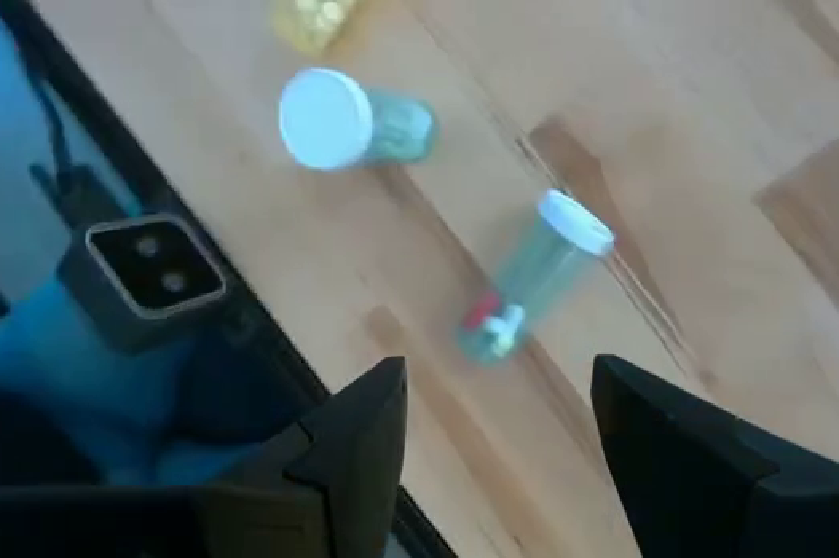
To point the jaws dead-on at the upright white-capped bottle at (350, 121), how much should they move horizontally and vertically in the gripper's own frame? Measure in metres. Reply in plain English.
The alignment correction needed for the upright white-capped bottle at (350, 121) in the gripper frame is 0.040 m left and 0.049 m up.
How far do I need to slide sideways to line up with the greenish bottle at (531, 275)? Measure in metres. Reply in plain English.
To be in line with the greenish bottle at (531, 275), the fingertips should slide 0.015 m right.
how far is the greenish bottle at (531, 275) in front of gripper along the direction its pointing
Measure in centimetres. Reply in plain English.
The along-axis distance from the fingertips to the greenish bottle at (531, 275) works out to 7.7 cm.
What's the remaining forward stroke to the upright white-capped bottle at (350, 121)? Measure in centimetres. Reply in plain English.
The forward offset of the upright white-capped bottle at (350, 121) from the gripper's fingertips along the gripper's pointing direction is 5.0 cm.
